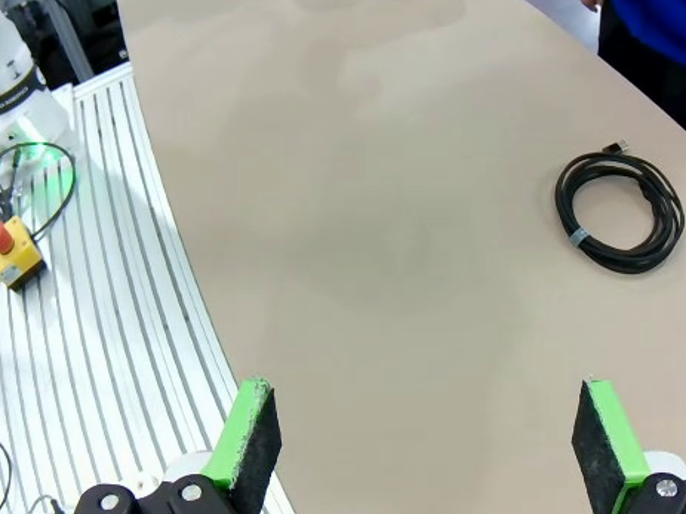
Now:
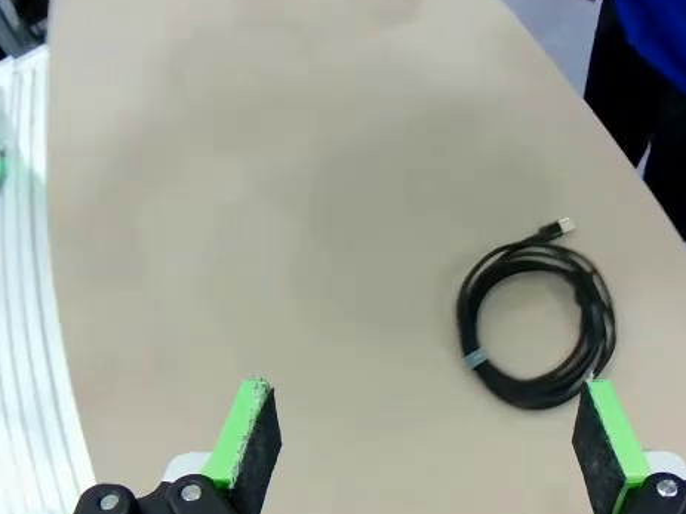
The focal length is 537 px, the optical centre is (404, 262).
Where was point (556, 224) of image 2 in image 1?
[615, 144]
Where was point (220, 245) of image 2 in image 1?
[341, 177]
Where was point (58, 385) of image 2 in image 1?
[155, 352]
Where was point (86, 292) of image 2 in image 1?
[212, 226]
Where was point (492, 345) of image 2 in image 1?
[588, 227]
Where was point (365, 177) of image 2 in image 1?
[456, 122]
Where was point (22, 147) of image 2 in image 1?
[93, 154]
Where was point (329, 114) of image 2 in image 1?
[414, 83]
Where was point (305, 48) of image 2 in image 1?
[381, 40]
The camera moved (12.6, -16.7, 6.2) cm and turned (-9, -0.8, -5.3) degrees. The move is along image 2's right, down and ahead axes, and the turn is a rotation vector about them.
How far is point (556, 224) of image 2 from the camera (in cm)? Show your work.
Same point in image 1: (615, 144)
Lens distortion: too large to triangulate
Depth ≈ 49.2 cm
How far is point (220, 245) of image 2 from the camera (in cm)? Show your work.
Same point in image 1: (341, 177)
Lens distortion: too large to triangulate
Depth ≈ 48.1 cm
